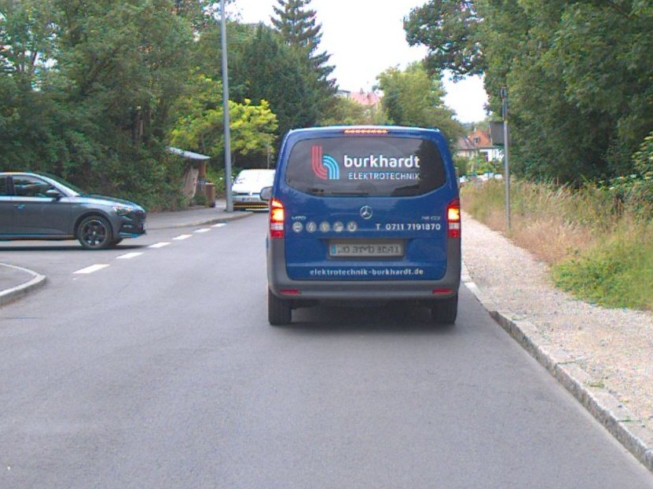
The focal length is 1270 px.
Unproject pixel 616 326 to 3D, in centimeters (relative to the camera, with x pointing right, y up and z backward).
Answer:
(258, -69, -1131)

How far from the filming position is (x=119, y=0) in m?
36.7

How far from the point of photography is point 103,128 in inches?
1496

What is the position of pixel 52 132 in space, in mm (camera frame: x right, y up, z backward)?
(-7621, 2986, -35244)

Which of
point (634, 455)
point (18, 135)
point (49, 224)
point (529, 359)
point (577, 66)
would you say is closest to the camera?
point (634, 455)

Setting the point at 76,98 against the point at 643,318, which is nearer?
the point at 643,318

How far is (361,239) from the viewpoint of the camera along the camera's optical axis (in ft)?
38.1

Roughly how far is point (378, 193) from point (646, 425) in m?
5.06

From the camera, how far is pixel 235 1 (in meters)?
43.6

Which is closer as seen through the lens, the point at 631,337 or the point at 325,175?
the point at 631,337

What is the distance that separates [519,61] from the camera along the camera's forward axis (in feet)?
119

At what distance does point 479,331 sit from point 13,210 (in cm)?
1432

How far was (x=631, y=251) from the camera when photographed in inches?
580

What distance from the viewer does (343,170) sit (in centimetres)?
1169

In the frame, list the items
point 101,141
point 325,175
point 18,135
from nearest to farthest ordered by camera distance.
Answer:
point 325,175 < point 18,135 < point 101,141

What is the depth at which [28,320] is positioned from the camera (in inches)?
520

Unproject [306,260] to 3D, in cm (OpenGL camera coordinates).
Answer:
(-18, -14, -1168)

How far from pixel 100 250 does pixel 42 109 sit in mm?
12071

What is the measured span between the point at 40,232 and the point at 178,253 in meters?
2.91

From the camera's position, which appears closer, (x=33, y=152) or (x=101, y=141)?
(x=33, y=152)

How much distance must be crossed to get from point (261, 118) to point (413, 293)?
50594mm

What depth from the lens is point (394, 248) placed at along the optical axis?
11.6 meters

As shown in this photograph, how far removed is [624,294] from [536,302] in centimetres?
98
